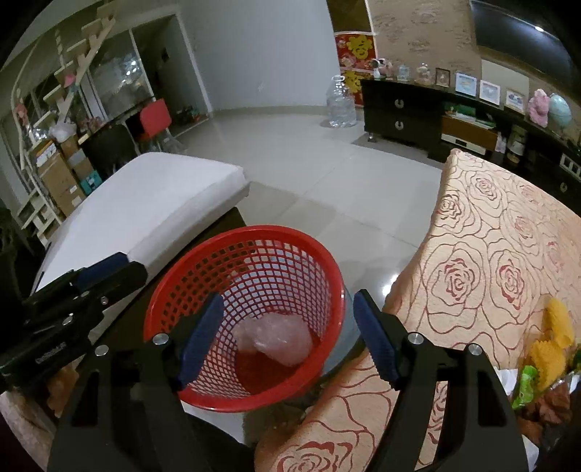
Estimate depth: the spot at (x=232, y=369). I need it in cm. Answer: It's roughly 28.7 cm from the lens.
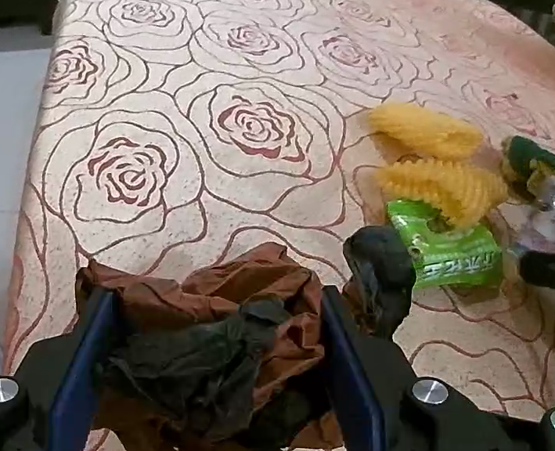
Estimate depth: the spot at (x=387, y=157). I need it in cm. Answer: It's roughly 32.8 cm from the lens.
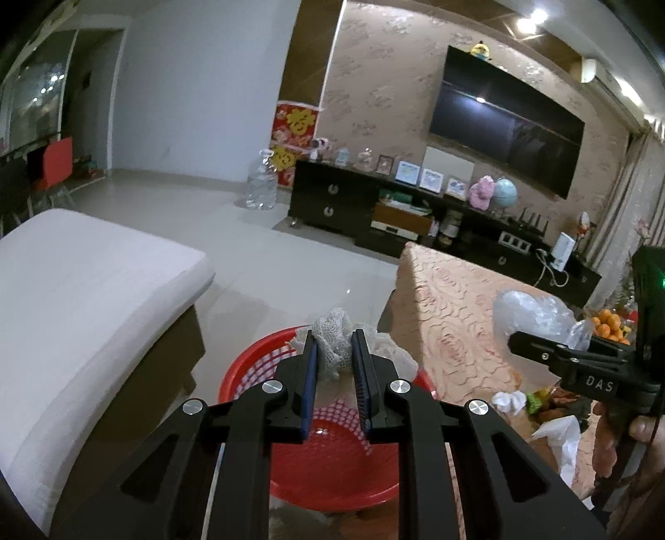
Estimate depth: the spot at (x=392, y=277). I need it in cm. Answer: It's roughly 134.6 cm from the lens.
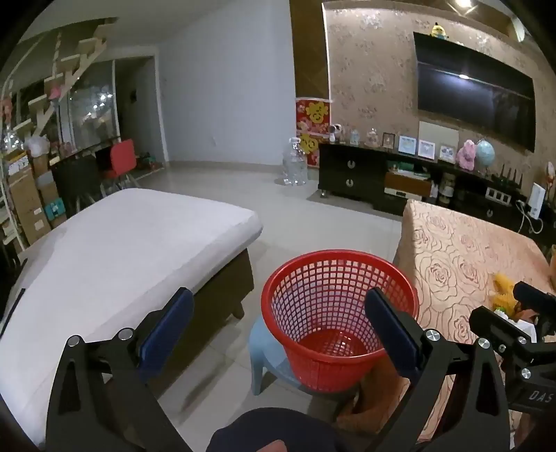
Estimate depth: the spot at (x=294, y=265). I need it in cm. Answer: It's roughly 33.2 cm from the lens.
